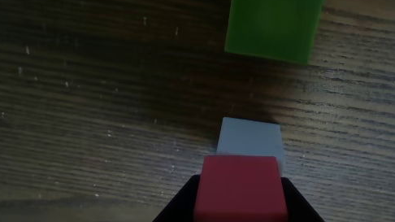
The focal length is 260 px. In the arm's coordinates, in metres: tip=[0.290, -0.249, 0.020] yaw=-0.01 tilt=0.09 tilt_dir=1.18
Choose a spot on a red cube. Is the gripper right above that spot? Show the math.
Red cube: pixel (241, 191)
Going straight down, the gripper lands at: (239, 144)
Error right in the image ≈ 0.002 m
Error up in the image ≈ 0.014 m (measured parallel to the ground, though from here the point appears below the landing spot)
Image right, in the arm's axes = (cos(yaw), sin(yaw)) = (cos(-0.01), sin(-0.01)) = (1.000, -0.010)
Image up, in the arm's axes = (-sin(yaw), cos(yaw)) = (0.010, 1.000)
Move = error right × image right + error up × image up = 0.002 × (1.000, -0.010) + 0.014 × (0.010, 1.000) = (0.002, 0.014) m
New position = tip + move = (0.290, -0.249) + (0.002, 0.014) = (0.292, -0.235) m
Distance to move = √(0.002² + 0.014²) = 0.014 m
Lined up (within 0.02 m)? 0.014 < 0.02, so yes
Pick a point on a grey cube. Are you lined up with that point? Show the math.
Grey cube: pixel (251, 144)
Going straight down, the gripper lands at: (239, 144)
Error right in the image ≈ 0.005 m
Error up in the image ≈ 0.012 m
Image right, in the arm's axes = (cos(yaw), sin(yaw)) = (cos(-0.01), sin(-0.01)) = (1.000, -0.010)
Image up, in the arm's axes = (-sin(yaw), cos(yaw)) = (0.010, 1.000)
Move = error right × image right + error up × image up = 0.005 × (1.000, -0.010) + 0.012 × (0.010, 1.000) = (0.005, 0.012) m
New position = tip + move = (0.290, -0.249) + (0.005, 0.012) = (0.295, -0.237) m
Distance to move = √(0.005² + 0.012²) = 0.013 m
Lined up (within 0.02 m)? 0.013 < 0.02, so yes
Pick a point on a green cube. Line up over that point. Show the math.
Green cube: pixel (276, 9)
Going straight down, the gripper lands at: (239, 144)
Error right in the image ≈ 0.011 m
Error up in the image ≈ 0.064 m
Image right, in the arm's axes = (cos(yaw), sin(yaw)) = (cos(-0.01), sin(-0.01)) = (1.000, -0.010)
Image up, in the arm's axes = (-sin(yaw), cos(yaw)) = (0.010, 1.000)
Move = error right × image right + error up × image up = 0.011 × (1.000, -0.010) + 0.064 × (0.010, 1.000) = (0.012, 0.064) m
New position = tip + move = (0.290, -0.249) + (0.012, 0.064) = (0.302, -0.185) m
Distance to move = √(0.012² + 0.064²) = 0.065 m
Lined up to begin with (within 0.02 m)? 0.065 ≥ 0.02, so no
